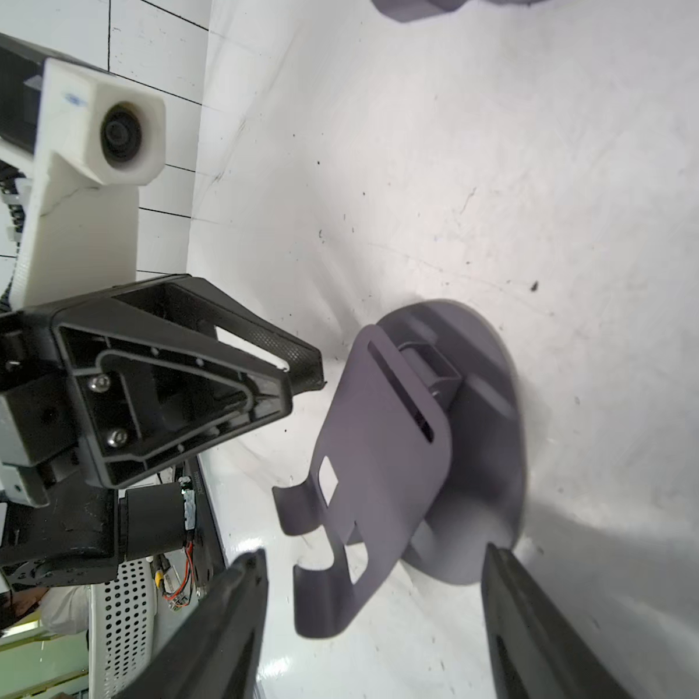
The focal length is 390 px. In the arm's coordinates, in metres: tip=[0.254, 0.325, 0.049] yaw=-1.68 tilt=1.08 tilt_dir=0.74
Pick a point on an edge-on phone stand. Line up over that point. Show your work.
Edge-on phone stand: at (419, 440)
Where the gripper would land: (466, 547)
Gap right in the image ≈ 0.001 m
Gap up in the image ≈ 0.029 m
Image right, in the arm's axes = (cos(yaw), sin(yaw)) = (cos(-1.68), sin(-1.68)) = (-0.109, -0.994)
Image up, in the arm's axes = (-sin(yaw), cos(yaw)) = (0.994, -0.109)
Move = gap right × image right + gap up × image up = 0.001 × (-0.109, -0.994) + 0.029 × (0.994, -0.109) = (0.029, -0.004) m
New position = tip + move = (0.254, 0.325) + (0.029, -0.004) = (0.283, 0.321) m
Length of the move = √(0.029² + (-0.004)²) = 0.029 m
Lined up to begin with (within 0.02 m)? 0.029 ≥ 0.02, so no
